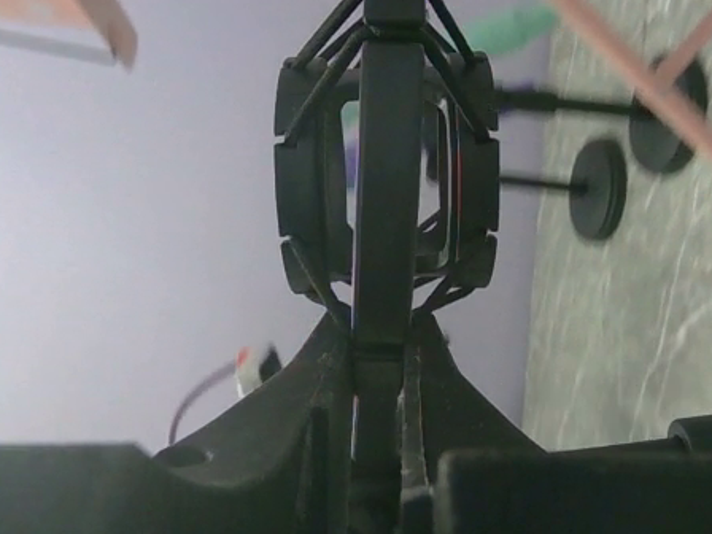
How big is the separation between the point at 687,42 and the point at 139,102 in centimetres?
74.5

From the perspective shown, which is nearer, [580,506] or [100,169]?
[580,506]

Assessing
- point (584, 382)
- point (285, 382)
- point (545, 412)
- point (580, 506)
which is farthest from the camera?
point (545, 412)

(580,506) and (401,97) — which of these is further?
(401,97)

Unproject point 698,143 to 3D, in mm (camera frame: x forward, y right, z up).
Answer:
(350, 182, 65)

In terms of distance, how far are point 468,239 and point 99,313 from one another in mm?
898

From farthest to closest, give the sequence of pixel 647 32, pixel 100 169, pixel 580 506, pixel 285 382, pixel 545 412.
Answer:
pixel 100 169 → pixel 545 412 → pixel 647 32 → pixel 285 382 → pixel 580 506

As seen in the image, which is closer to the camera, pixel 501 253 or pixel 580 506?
pixel 580 506

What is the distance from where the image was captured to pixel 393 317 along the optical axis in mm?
116

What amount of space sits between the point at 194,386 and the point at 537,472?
973mm

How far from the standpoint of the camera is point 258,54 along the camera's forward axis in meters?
0.925

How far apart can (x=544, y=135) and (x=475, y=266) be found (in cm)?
83.5

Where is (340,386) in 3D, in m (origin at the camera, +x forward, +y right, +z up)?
(0.102, -0.002, -0.017)

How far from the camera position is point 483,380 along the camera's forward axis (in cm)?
99.1

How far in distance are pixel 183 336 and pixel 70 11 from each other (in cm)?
60.2

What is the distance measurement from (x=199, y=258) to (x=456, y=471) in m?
0.939

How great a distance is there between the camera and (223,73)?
0.925 m

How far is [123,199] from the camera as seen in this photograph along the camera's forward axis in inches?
36.90

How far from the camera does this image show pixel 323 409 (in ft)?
0.289

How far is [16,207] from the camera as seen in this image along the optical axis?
93.5cm

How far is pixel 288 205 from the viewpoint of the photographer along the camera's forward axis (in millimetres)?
132

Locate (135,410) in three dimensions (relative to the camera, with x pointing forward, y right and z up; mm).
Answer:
(966, -294, -192)

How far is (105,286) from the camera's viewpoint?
949 millimetres
